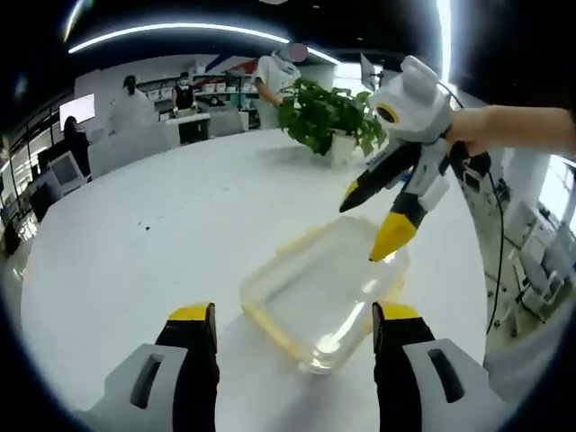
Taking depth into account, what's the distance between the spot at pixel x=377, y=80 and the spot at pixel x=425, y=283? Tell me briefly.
roughly 91.3 inches
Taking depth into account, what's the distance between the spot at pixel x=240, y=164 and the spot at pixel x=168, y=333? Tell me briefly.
roughly 22.3 inches
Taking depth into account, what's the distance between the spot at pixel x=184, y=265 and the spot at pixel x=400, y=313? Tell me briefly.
roughly 10.4 inches
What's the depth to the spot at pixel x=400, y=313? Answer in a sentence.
It's roughly 3.2 inches from the lens.
